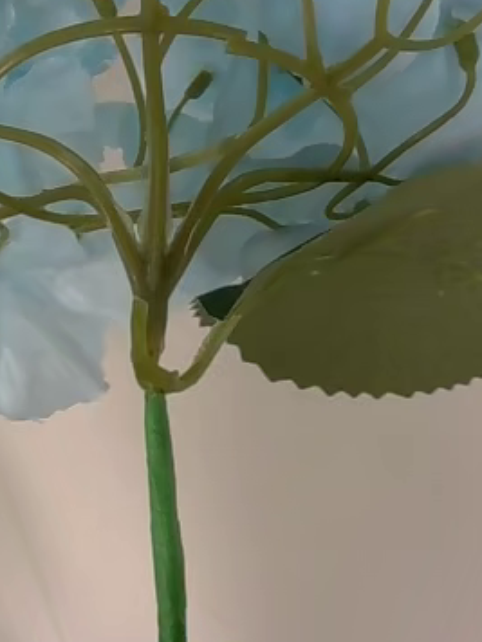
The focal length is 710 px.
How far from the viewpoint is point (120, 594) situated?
353 millimetres

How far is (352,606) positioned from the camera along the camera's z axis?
28.2cm

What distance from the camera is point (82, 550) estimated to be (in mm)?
349

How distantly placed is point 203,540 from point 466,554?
10.9 cm

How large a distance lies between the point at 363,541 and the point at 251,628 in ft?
0.291

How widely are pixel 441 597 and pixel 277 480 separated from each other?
2.75 inches

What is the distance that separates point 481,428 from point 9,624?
0.338 meters

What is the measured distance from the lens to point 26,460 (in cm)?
33.4

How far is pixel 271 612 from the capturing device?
306 millimetres

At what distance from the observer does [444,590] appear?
0.257m

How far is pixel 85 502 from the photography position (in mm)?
328

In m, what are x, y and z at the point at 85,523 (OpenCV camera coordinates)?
(-0.075, 0.098, 0.336)

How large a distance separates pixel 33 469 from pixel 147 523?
2.53 inches

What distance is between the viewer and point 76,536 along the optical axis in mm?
345

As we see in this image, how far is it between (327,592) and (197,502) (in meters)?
0.062

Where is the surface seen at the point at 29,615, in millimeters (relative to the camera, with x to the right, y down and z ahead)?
(-125, 176, 409)

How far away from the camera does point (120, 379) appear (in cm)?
27.9

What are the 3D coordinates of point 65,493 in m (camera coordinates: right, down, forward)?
(-0.084, 0.082, 0.332)
